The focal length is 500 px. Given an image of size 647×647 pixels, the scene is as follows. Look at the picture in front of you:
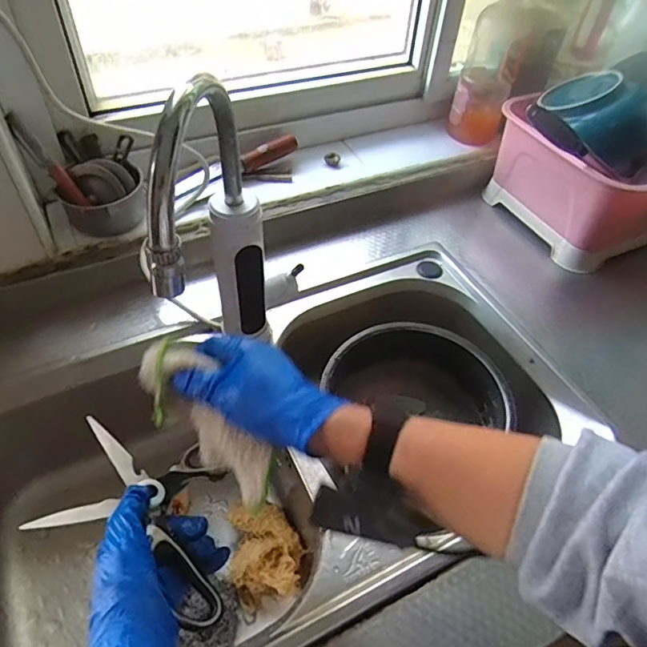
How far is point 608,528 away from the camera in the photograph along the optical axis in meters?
0.28

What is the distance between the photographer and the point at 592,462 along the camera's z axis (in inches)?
11.82

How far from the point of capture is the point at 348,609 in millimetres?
448

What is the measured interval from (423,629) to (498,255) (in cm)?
60.2

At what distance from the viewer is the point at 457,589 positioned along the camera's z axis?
1.530ft

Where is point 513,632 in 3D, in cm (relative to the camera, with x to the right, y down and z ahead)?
(16.7, 27.1, 44.3)

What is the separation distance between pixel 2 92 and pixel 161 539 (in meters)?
0.54

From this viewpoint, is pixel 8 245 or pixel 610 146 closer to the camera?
pixel 8 245

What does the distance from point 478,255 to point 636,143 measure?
0.26m

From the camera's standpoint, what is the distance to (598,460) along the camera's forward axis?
0.30 metres

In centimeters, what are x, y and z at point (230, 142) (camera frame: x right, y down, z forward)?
(-8.3, -16.0, 44.7)

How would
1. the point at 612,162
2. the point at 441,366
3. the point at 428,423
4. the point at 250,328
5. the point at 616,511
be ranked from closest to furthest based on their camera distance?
the point at 616,511, the point at 428,423, the point at 250,328, the point at 441,366, the point at 612,162

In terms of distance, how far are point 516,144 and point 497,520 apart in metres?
0.64

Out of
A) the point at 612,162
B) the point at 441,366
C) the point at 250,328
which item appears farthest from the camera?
the point at 612,162

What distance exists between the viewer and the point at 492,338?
698 millimetres

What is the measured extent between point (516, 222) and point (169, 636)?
745 millimetres

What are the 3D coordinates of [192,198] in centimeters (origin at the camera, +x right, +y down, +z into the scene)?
(-18.6, -17.8, 71.6)

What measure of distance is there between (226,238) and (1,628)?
1.665ft

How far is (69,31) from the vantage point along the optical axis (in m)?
0.60

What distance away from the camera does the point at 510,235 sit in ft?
2.75

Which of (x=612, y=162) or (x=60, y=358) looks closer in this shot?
(x=60, y=358)

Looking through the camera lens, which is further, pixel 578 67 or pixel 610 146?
pixel 578 67

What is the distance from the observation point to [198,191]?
0.72 metres
